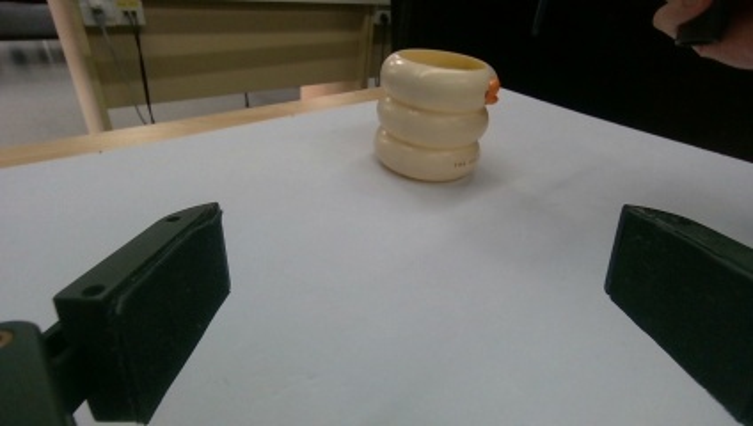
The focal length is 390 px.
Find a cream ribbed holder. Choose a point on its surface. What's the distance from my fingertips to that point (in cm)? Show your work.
Where the fingertips would meet: at (410, 219), depth ≈ 11.2 cm
Cream ribbed holder: at (434, 114), depth ≈ 31.7 cm
Forward = object depth - fingertip depth = 31.7 - 11.2 = 20.5 cm
Right of the fingertips ≈ 3.8 cm
Down from the fingertips ≈ -8.3 cm
Straight-line distance = √(forward² + right² + down²) = √(20.5² + 3.8² + (-8.3)²) = 22.4 cm
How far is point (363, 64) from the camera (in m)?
1.918
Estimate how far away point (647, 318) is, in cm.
8.4
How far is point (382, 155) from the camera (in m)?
0.357
